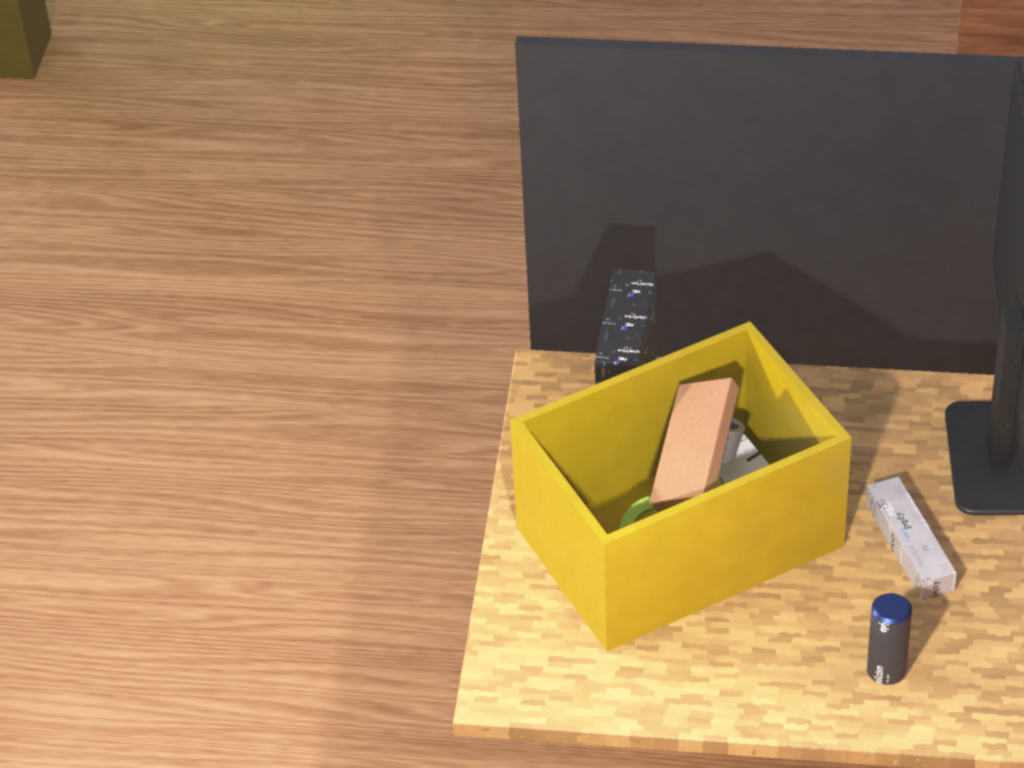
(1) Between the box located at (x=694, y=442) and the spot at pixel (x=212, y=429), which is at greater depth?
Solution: spot at pixel (x=212, y=429)
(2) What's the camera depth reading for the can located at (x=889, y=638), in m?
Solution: 3.57
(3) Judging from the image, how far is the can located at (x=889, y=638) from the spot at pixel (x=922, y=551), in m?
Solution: 0.22
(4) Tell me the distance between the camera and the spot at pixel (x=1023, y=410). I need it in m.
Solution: 3.74
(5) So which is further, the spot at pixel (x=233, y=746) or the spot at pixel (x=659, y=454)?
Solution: spot at pixel (x=233, y=746)
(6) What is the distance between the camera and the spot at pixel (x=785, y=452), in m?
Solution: 3.85
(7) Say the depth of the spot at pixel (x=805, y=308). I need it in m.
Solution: 4.28
